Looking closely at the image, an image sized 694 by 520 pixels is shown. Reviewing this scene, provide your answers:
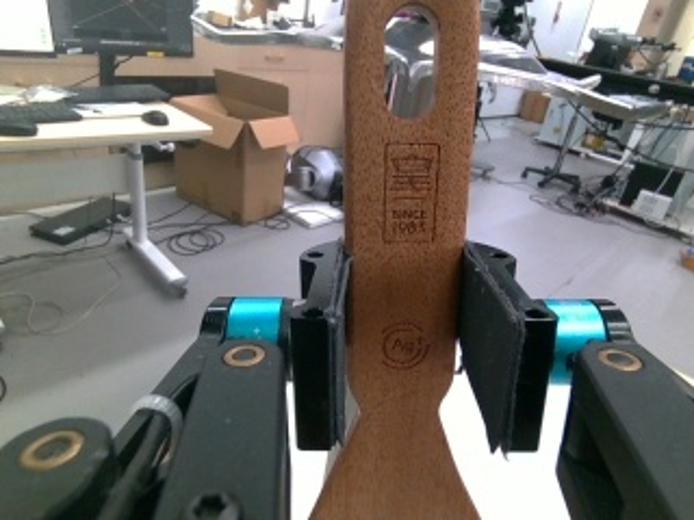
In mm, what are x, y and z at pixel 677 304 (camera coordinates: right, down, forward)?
(1634, 220, 2270)

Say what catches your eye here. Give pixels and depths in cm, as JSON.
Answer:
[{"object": "flat wooden spatula", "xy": [408, 261], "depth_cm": 9.0}]

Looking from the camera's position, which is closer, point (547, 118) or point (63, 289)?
point (63, 289)

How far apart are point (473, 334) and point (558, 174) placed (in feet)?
13.491

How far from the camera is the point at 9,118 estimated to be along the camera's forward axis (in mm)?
1243

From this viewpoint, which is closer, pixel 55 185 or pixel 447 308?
pixel 447 308

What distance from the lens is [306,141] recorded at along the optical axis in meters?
3.260

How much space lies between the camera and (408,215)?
0.296 ft

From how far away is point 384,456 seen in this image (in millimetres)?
94

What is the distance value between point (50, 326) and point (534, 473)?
1.539m

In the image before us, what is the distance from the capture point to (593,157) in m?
4.837

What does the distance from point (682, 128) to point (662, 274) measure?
1259mm

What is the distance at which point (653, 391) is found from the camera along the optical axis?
62 millimetres

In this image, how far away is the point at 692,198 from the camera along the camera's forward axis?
363.6 cm

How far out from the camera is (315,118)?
127.17 inches

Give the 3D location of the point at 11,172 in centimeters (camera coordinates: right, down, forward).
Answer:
(-112.3, -29.5, 158.4)

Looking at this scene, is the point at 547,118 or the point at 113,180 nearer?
the point at 113,180

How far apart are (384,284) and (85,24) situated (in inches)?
68.05
